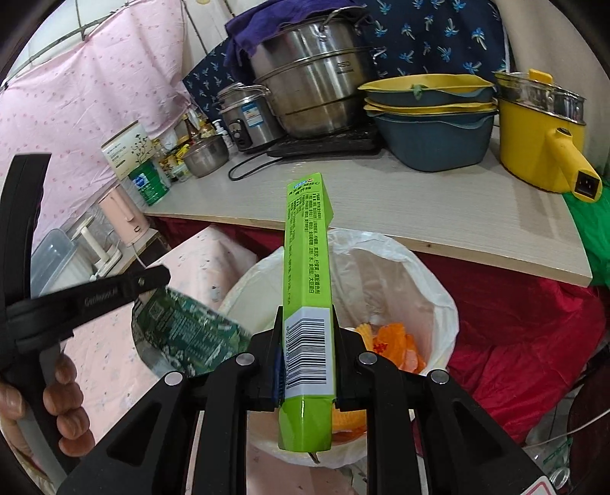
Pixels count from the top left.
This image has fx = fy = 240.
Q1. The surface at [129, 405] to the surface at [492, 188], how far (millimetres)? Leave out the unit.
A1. 600

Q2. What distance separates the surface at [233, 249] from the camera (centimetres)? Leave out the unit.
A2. 48.6

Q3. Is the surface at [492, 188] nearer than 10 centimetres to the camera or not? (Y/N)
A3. N

